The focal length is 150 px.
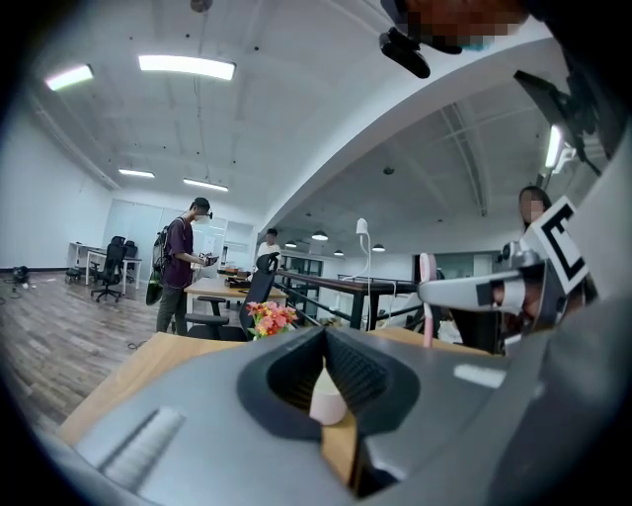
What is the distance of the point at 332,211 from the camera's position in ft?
16.751

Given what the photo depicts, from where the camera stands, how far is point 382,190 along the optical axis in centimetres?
361.8

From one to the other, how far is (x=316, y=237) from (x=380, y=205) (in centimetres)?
224.7

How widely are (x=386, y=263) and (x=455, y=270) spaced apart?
2715 mm

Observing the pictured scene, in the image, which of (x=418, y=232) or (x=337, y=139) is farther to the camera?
(x=418, y=232)

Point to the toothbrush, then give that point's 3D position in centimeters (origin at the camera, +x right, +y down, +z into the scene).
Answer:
[428, 330], at (12.0, 8.5, 13.1)

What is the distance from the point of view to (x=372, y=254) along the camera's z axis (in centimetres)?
649.5

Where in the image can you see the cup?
(327, 401)

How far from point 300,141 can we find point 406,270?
220.50 inches

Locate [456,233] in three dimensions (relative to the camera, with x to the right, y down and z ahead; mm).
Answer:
(4843, -679, 4119)

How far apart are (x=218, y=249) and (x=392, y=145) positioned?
5060 millimetres

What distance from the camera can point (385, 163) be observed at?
2715 mm

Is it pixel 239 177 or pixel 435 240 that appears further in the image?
pixel 435 240

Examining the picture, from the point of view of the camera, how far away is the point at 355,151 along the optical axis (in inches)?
46.08

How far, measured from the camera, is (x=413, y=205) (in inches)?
158.31

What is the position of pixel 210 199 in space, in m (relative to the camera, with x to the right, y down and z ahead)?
(-3.330, -1.667, 3.879)

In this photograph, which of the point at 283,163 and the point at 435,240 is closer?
the point at 283,163

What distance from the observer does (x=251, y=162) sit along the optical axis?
331.4 centimetres

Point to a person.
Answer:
(182, 262)

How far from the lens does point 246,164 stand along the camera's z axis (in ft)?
11.098
